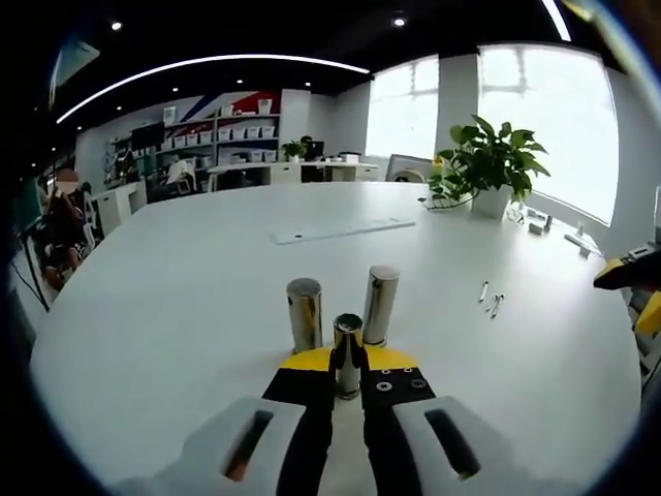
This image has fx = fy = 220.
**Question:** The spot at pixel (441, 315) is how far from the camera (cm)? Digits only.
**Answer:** 19.5

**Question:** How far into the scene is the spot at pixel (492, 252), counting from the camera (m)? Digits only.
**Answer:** 0.351

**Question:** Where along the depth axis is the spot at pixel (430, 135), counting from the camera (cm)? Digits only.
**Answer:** 272.2

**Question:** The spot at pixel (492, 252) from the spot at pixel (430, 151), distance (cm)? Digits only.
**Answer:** 300.9

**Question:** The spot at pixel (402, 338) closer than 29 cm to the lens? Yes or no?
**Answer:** yes

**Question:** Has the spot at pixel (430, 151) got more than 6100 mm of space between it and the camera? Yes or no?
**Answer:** no

